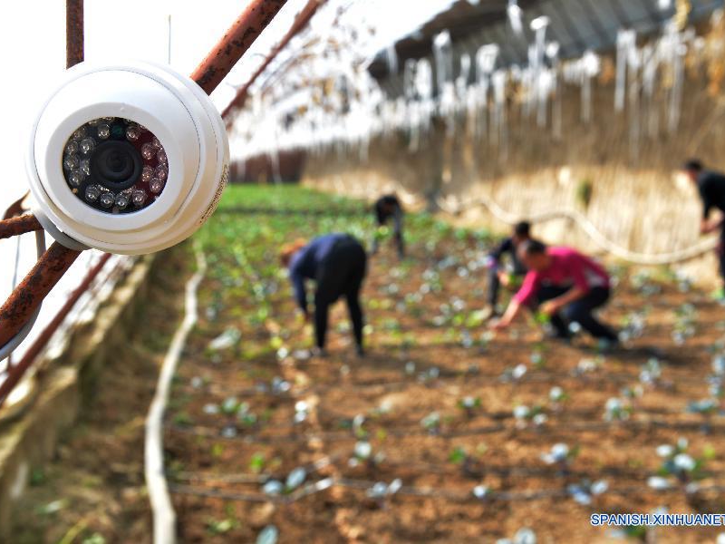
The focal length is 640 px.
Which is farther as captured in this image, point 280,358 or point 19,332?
point 280,358

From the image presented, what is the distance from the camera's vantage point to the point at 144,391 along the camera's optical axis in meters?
5.06

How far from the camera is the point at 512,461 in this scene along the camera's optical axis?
12.4 ft

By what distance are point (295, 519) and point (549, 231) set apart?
8464 millimetres

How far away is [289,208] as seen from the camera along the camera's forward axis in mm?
18616

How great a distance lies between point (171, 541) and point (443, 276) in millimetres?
6701

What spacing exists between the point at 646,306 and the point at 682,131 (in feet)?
8.49

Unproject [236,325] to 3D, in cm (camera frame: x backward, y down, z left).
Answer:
(-730, 61, 145)

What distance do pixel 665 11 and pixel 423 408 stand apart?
21.1ft

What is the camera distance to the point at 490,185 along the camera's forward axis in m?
12.8

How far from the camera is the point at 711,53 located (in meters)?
7.36

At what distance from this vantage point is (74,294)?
8.39ft

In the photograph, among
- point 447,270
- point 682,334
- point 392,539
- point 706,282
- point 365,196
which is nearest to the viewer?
point 392,539

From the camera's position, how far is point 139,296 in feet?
23.0

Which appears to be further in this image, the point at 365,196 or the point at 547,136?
the point at 365,196

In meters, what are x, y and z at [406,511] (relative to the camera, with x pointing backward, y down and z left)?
(-3.38, 1.27, -0.23)

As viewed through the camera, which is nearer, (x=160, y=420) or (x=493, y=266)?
(x=160, y=420)

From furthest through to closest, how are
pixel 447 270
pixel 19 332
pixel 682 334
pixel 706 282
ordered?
1. pixel 447 270
2. pixel 706 282
3. pixel 682 334
4. pixel 19 332

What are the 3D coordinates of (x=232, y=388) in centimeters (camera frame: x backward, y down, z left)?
(-534, 97, 109)

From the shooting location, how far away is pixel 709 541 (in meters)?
2.97

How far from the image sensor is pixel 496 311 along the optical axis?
684 cm

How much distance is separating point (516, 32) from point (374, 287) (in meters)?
5.25

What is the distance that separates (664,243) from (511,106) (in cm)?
446
